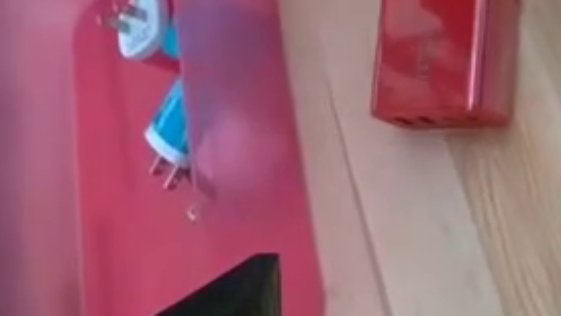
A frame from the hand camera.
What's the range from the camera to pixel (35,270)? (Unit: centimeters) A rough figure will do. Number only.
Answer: 40
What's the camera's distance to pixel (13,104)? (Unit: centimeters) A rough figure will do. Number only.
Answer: 43
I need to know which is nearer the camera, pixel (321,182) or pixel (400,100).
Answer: pixel (400,100)
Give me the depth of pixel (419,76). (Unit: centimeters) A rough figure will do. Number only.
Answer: 23
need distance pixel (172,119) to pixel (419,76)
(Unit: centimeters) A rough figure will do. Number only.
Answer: 13
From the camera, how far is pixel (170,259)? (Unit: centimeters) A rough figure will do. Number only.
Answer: 35
